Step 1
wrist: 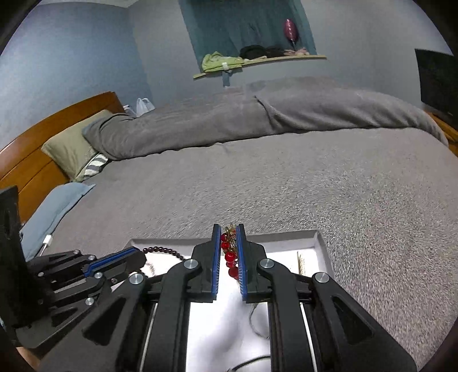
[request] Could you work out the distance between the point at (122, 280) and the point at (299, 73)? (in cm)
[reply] I get 223.1 cm.
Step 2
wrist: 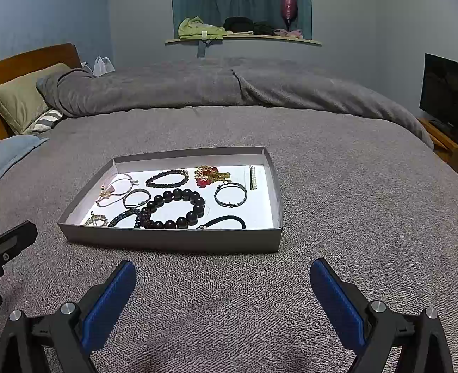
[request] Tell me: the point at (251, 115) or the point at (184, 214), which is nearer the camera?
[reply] The point at (184, 214) is nearer.
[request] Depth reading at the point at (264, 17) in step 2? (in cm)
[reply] Roughly 209.1 cm.
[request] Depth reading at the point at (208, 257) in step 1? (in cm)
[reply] Roughly 8.8 cm from the viewpoint.
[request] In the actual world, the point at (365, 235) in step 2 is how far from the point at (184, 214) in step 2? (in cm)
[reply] Roughly 23.8 cm in a straight line.
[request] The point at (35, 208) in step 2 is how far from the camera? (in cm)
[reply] About 31.0 cm.
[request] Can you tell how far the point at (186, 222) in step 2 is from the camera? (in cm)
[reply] The camera is 25.9 cm from the point at (186, 222) in step 2.
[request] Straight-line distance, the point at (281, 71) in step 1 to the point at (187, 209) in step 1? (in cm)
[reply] About 201.7 cm, straight-line.
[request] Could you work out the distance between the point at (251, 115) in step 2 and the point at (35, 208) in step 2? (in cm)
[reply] Just about 61.7 cm.
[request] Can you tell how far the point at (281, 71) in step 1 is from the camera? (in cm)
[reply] The depth is 163.7 cm.
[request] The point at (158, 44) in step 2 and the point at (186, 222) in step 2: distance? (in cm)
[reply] I get 238.0 cm.
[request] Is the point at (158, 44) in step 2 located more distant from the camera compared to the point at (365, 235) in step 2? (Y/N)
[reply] Y
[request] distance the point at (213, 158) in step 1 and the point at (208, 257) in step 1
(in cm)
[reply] Looks like 44.4 cm.
